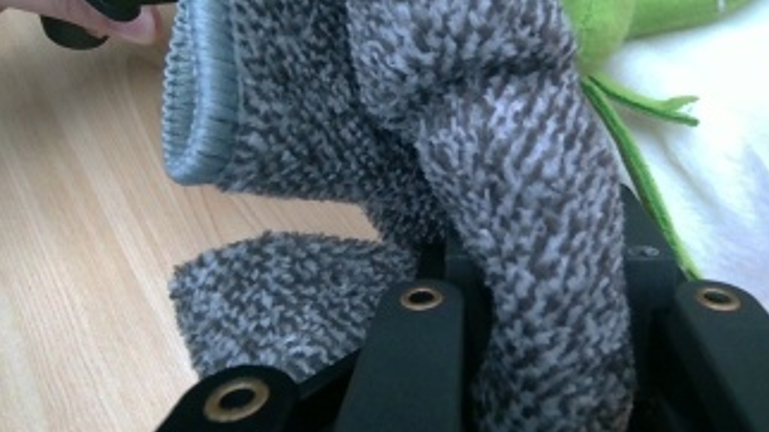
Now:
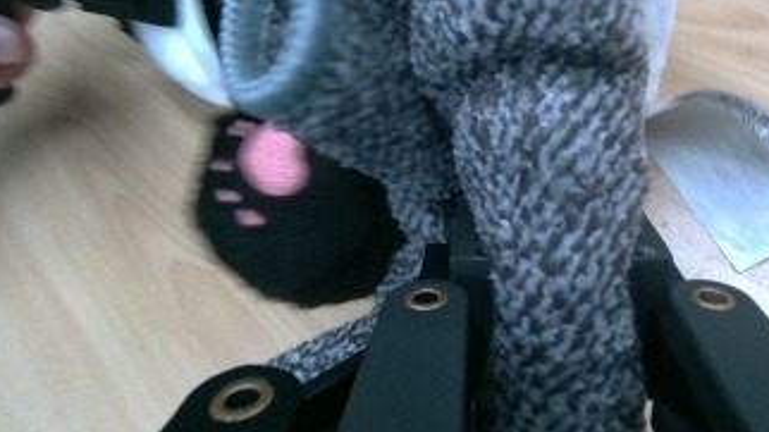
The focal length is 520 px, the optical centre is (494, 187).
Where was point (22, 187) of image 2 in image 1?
[98, 135]
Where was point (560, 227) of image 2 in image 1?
moved
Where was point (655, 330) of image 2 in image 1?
on the gripper
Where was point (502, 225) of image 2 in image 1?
moved
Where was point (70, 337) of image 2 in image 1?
[145, 325]
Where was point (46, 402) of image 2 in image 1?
[117, 388]
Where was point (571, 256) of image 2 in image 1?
moved
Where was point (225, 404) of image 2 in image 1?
on the gripper
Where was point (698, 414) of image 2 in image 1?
on the gripper
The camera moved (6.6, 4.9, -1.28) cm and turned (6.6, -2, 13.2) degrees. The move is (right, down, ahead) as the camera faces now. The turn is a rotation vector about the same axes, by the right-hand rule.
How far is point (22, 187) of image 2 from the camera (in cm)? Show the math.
Same point in image 1: (98, 135)
Lens distortion: small
Without the rotation = (98, 135) rotated by (-6.6, 2, -13.2) degrees = (129, 283)
Disparity in x = 129 - 22 = 107 px
Pixels from centre = 129 - 494 = -365 px
Depth = (focal length * move right - pixels from centre * move ahead) / disparity = (520 * 6.6 - (-365) * (-1.28)) / 107 = (3432 - 467.2) / 107 = 2964.8 / 107 = 27.7 cm
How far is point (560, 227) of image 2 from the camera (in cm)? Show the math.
Same point in image 1: it moved, so can't triangulate
Depth ~ 7.2 cm
